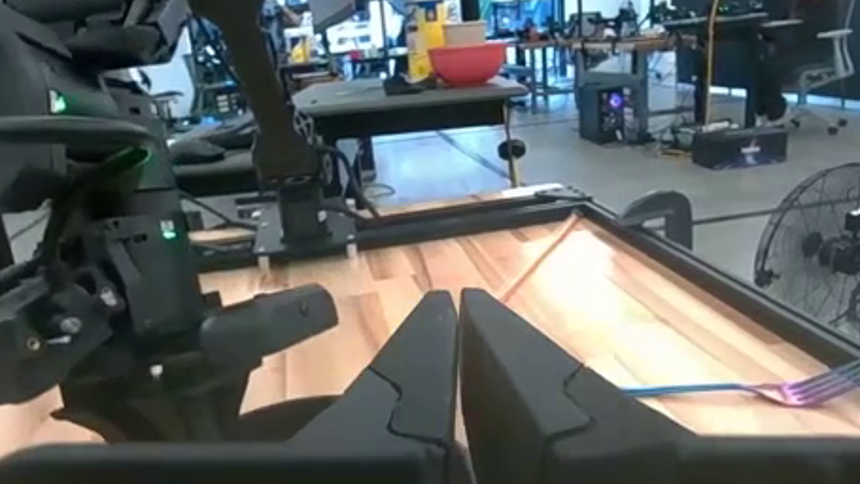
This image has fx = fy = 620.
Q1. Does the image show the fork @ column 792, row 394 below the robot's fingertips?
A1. Yes.

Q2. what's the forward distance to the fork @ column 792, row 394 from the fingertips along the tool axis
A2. 24.0 cm.

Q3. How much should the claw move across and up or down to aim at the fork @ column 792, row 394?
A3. Right by 25.1 cm and down by 20.1 cm.

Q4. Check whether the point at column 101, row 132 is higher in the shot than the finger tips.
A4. Yes.

